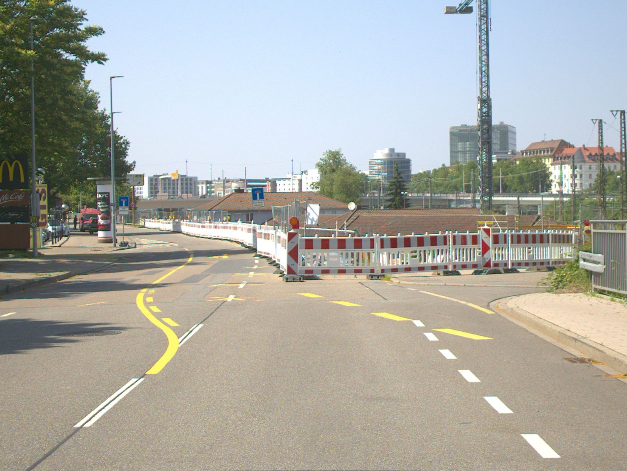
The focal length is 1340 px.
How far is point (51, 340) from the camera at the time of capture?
17.1 meters

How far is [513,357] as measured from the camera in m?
14.7

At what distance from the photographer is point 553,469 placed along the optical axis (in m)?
8.16

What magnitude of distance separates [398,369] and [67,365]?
353 centimetres

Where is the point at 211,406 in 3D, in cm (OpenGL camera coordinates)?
(-84, -139, -1102)

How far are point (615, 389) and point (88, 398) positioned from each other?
4.65 metres

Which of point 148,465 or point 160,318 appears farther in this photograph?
point 160,318

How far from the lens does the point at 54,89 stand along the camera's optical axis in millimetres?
59502

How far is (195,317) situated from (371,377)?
7.80 metres

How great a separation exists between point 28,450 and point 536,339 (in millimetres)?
8979

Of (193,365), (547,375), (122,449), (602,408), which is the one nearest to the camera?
(122,449)

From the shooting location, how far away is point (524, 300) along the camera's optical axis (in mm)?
22871

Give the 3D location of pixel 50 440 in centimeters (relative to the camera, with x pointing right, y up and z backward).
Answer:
(-185, -143, -944)

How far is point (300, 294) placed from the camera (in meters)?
26.4

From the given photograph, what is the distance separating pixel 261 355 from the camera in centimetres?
1493

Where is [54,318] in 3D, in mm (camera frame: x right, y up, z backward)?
(-4093, -1301, -21232)

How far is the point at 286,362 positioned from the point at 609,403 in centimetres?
419

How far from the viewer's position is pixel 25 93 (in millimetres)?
58916

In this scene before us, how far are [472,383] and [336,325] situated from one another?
663cm

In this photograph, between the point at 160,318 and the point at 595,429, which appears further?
the point at 160,318

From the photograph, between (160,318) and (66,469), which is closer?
(66,469)

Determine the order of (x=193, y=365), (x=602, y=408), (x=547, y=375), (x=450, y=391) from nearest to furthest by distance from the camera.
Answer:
(x=602, y=408)
(x=450, y=391)
(x=547, y=375)
(x=193, y=365)

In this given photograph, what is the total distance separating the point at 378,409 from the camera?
10802mm
